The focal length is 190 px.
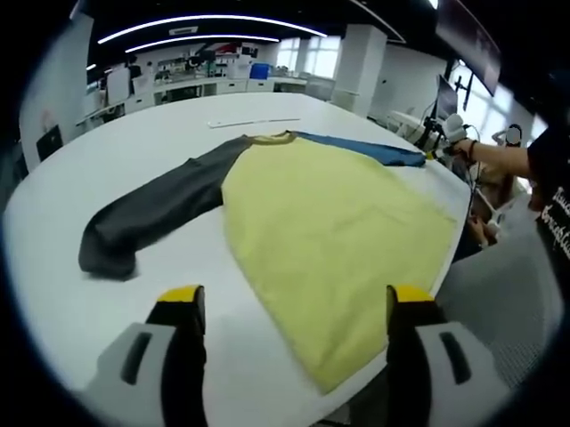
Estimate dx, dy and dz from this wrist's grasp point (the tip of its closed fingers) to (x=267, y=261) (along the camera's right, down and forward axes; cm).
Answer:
(-2.3, 0.0, 5.6)

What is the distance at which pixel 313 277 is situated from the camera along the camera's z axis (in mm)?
173

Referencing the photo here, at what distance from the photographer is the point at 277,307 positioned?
5.78 inches

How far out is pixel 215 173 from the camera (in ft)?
0.910

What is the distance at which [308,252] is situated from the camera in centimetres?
19.4

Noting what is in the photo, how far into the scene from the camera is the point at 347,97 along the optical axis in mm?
3299

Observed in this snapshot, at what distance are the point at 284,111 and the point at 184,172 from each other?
0.506m

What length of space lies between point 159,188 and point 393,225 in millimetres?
353

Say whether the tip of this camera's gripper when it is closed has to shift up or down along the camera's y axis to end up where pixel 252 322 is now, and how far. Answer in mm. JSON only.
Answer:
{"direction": "down", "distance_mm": 43}

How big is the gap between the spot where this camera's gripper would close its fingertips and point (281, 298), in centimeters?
4.1

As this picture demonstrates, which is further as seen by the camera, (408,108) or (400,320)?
(408,108)

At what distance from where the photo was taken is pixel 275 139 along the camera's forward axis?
1.314 ft

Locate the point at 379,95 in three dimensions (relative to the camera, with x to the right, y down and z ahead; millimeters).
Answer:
(2229, -2953, 3781)

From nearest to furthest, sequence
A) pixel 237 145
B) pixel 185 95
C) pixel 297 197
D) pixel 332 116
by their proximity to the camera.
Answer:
pixel 297 197 → pixel 237 145 → pixel 332 116 → pixel 185 95

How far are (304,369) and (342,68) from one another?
4.826m

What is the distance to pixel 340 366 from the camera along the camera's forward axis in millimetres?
108

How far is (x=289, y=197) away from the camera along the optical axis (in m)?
0.255

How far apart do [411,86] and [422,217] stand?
15.552 ft

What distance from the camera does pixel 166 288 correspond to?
0.455 feet

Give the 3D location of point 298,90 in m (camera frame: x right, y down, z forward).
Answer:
(0.097, -2.019, 2.687)

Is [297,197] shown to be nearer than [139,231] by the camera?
No

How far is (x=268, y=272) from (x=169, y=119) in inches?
25.99

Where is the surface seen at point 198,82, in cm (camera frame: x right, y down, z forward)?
(-124.9, -169.0, 180.6)

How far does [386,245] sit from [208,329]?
0.217m

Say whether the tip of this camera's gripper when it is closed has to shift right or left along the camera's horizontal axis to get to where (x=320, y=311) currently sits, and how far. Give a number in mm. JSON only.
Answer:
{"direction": "right", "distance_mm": 26}

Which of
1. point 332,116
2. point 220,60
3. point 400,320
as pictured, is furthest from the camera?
point 220,60
